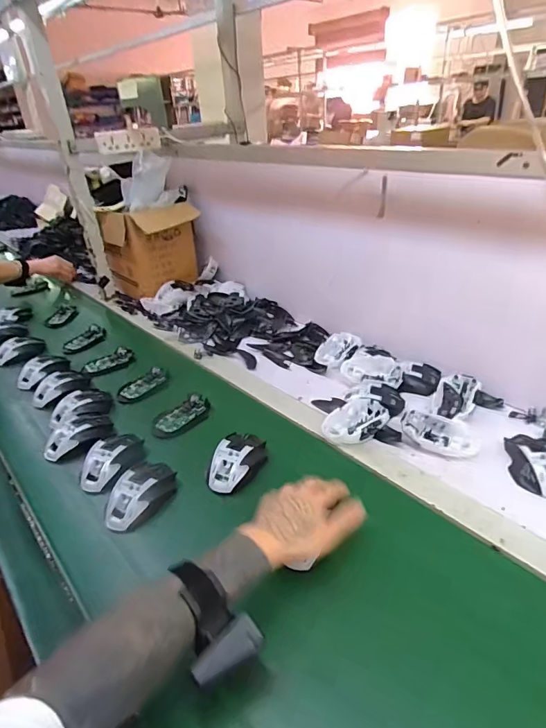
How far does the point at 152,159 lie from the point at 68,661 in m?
1.09

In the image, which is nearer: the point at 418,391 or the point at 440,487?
the point at 440,487

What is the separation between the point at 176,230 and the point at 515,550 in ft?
3.51

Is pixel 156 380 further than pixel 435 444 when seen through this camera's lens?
Yes

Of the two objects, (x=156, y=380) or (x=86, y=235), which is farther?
(x=86, y=235)

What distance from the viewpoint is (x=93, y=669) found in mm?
318

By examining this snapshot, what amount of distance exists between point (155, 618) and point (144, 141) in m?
1.19

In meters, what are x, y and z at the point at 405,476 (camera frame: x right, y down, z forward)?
(0.198, 0.168, 0.639)

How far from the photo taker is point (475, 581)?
615 mm

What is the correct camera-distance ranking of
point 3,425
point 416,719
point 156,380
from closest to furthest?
point 416,719 → point 3,425 → point 156,380

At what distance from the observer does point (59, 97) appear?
108.6cm

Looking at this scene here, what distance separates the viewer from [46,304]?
57.98 inches

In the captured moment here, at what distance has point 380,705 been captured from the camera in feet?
1.87

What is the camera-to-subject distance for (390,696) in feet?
1.89

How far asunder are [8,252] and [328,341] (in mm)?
1783

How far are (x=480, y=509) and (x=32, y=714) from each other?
1.734ft

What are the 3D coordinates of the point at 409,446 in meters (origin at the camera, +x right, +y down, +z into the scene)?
(0.222, 0.134, 0.697)

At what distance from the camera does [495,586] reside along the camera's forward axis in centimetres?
60.6

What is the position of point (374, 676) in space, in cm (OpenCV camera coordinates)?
(13.9, 42.7, 58.5)

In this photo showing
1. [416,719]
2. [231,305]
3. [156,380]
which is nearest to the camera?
[416,719]

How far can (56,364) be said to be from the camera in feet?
3.19

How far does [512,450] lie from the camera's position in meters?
0.65

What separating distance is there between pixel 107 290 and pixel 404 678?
3.856 feet
